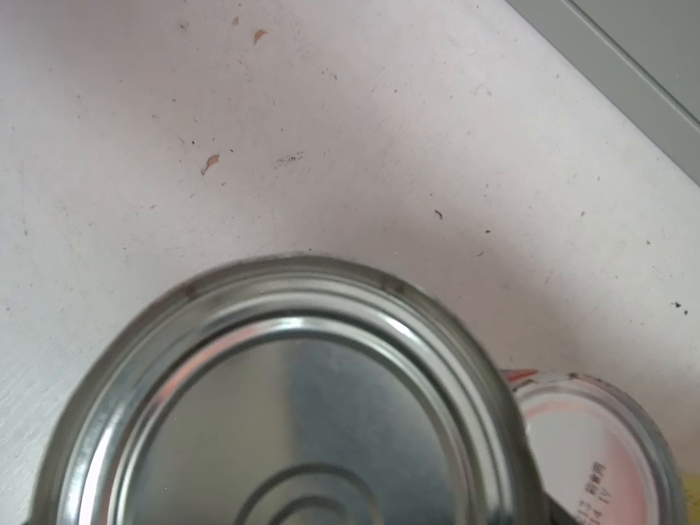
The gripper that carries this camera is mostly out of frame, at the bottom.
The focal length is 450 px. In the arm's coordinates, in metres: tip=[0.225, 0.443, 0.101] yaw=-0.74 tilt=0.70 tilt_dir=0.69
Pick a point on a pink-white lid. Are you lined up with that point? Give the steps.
Pink-white lid: at (593, 461)
Going straight down, the gripper lands at: (293, 507)
Offset right in the picture ~ 0.083 m
Offset up in the picture ~ 0.003 m
Picture right, in the arm's axes = (cos(yaw), sin(yaw)) = (cos(-0.74), sin(-0.74)) = (0.738, -0.674)
Picture up, in the arm's axes = (-sin(yaw), cos(yaw)) = (0.674, 0.738)
Move = offset right * picture right + offset up * picture up = 0.083 * (0.738, -0.674) + 0.003 * (0.674, 0.738) = (0.063, -0.054) m
Goal = tip + move = (0.225, 0.443) + (0.063, -0.054) = (0.288, 0.389) m
Length of the move = sqrt(0.063**2 + (-0.054)**2) = 0.083 m
Lined up (within 0.02 m)? 0.083 >= 0.02, so no
